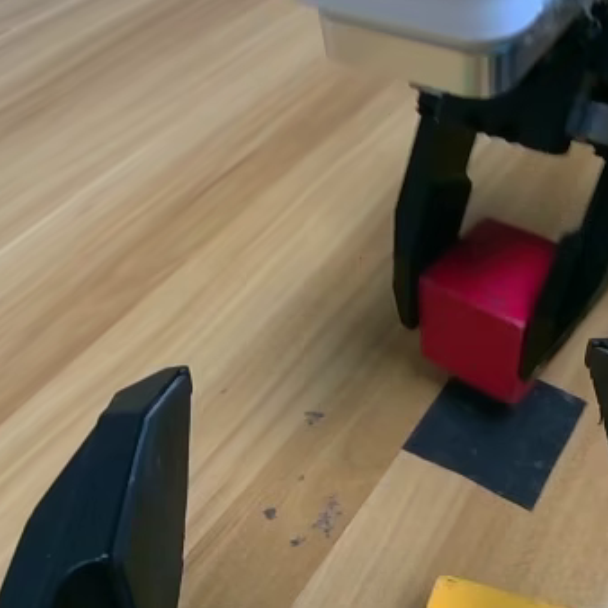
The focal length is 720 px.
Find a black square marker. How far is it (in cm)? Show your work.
Pixel: (506, 436)
Edge pixels: (436, 397), (558, 456)
Size in pixels = sqrt((558 - 436)^2 + (456 - 397)^2) = 136 px
Real size ≈ 4.8 cm
Depth = focal length * real size / size in pixels = 720 * 4.8 / 136 = 25.4 cm
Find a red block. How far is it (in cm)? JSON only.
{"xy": [484, 308], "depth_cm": 22.7}
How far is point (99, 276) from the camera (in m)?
0.327
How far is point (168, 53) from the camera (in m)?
0.464
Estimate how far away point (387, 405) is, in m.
0.269
